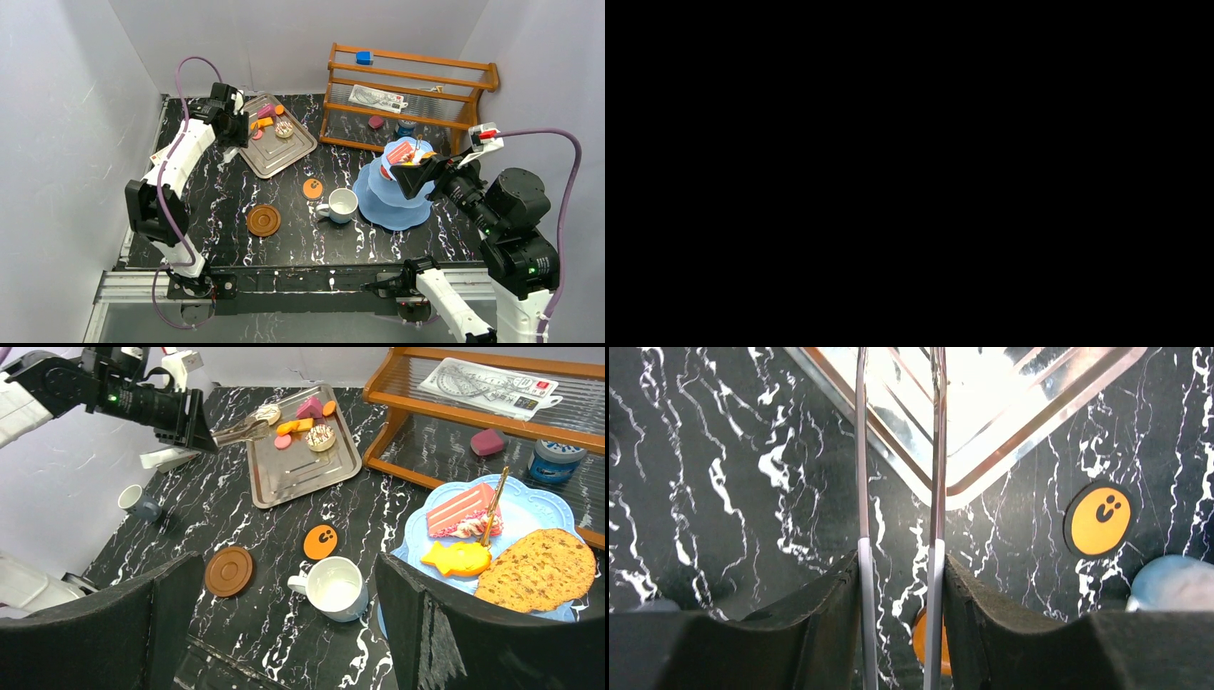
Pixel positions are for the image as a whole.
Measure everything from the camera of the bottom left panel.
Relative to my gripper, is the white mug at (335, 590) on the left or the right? Right.
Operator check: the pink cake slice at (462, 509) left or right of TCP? Right.
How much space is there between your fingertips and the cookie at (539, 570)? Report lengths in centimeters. 23.9 cm.
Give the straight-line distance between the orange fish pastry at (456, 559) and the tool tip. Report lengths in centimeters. 22.2 cm.
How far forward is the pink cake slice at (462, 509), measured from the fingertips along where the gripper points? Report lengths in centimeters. 12.4 cm.
